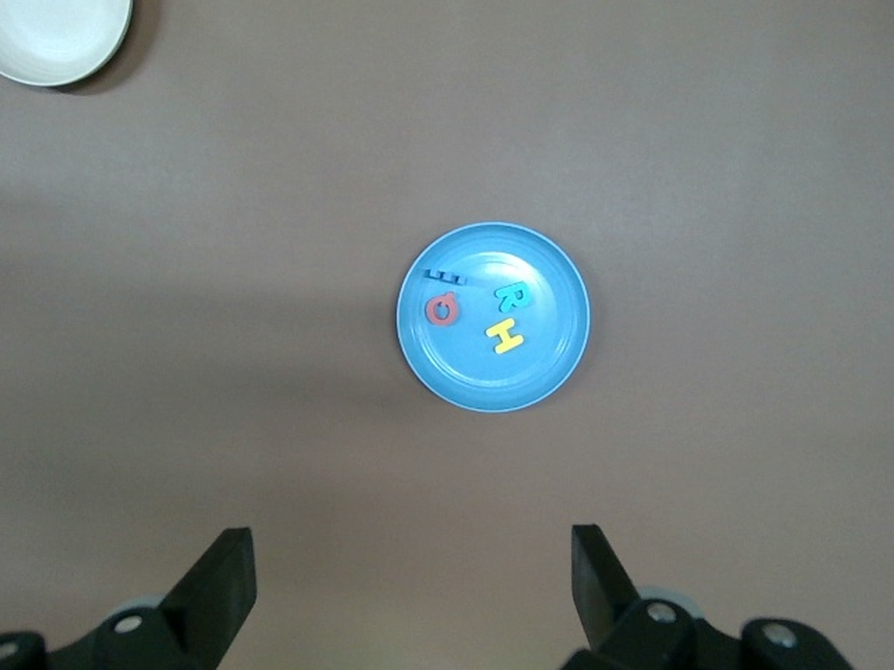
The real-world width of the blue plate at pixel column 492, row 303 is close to 19.7 cm.
